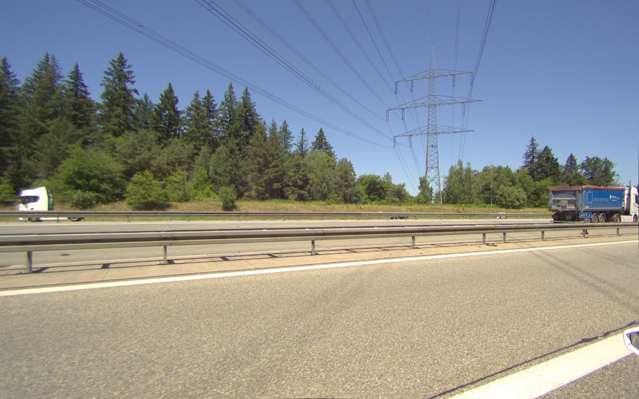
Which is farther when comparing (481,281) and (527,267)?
(527,267)

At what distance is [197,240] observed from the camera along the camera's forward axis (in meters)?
7.84

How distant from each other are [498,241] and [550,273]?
688cm

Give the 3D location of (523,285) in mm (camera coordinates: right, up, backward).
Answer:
(3855, -1532, -6265)

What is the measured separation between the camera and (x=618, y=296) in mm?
5650

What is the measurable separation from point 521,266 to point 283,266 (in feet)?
19.6

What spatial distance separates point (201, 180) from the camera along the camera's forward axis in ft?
228

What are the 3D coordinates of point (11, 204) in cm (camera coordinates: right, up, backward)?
(-4673, -34, -4932)

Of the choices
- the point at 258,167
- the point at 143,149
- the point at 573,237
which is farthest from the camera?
the point at 258,167

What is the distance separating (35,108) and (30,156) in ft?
32.2

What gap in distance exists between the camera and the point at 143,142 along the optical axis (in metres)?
71.0

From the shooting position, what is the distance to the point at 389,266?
804cm

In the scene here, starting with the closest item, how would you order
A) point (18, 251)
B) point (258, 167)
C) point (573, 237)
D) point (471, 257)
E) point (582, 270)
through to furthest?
point (18, 251) < point (582, 270) < point (471, 257) < point (573, 237) < point (258, 167)

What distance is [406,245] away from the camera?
12270 mm

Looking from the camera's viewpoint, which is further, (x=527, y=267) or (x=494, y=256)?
(x=494, y=256)

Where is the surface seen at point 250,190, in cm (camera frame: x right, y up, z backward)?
(-1740, 263, -7928)

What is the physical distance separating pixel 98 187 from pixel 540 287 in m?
63.3

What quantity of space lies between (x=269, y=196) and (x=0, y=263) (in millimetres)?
72038

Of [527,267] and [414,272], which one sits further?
[527,267]

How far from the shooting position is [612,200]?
31556 millimetres

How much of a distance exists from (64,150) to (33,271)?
239 feet

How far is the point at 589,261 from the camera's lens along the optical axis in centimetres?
903

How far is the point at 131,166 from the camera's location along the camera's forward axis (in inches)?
2655
